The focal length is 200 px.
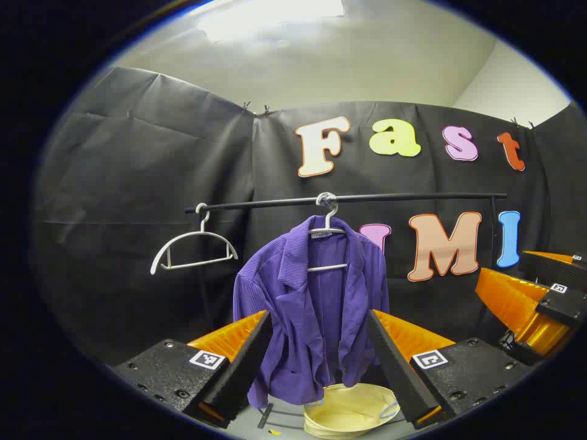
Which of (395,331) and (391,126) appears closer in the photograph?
(395,331)

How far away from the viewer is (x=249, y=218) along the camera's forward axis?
89.1 cm

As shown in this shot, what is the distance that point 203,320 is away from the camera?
58.2 cm

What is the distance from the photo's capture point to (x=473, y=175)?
535mm

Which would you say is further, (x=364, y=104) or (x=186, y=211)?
(x=364, y=104)

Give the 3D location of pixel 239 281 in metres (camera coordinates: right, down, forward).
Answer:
(-0.101, 0.125, 0.331)

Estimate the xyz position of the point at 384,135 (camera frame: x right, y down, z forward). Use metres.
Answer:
(0.379, -0.417, 0.701)

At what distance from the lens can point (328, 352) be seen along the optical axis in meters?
0.41

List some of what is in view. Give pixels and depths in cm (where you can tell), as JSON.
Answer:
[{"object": "cream laundry hamper", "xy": [345, 410]}, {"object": "black rail", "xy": [345, 200], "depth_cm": 41.6}, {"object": "purple jacket", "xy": [315, 306]}]

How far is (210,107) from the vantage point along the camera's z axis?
2.287 feet

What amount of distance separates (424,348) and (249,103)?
1268 mm

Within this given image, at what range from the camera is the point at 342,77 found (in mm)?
1062

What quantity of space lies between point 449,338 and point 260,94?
1878 millimetres

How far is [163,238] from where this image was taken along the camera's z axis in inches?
20.41

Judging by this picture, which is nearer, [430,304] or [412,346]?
[412,346]

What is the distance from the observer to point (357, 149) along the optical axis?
0.74 metres

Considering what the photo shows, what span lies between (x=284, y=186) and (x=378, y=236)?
1.536ft

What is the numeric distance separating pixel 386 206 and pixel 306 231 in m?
0.45
